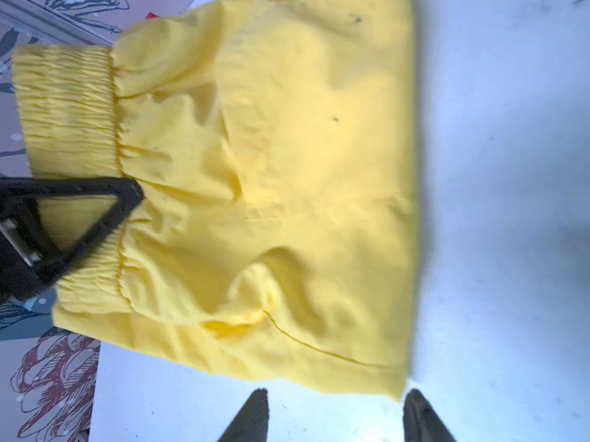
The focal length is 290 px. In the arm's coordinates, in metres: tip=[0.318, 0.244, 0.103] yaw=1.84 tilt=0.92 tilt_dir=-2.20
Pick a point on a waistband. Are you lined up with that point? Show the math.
Waistband: pixel (69, 115)
Going straight down, the gripper lands at: (435, 360)
Gap right in the image ≈ -0.170 m
Gap up in the image ≈ 0.140 m
Image right, in the arm's axes = (cos(yaw), sin(yaw)) = (cos(1.84), sin(1.84)) = (-0.266, 0.964)
Image up, in the arm's axes = (-sin(yaw), cos(yaw)) = (-0.964, -0.266)
Move = gap right × image right + gap up × image up = -0.170 × (-0.266, 0.964) + 0.140 × (-0.964, -0.266) = (-0.090, -0.201) m
Goal = tip + move = (0.318, 0.244) + (-0.090, -0.201) = (0.228, 0.043) m
Distance to move = √((-0.090)² + (-0.201)²) = 0.220 m
Lined up (within 0.02 m)? 0.220 ≥ 0.02, so no
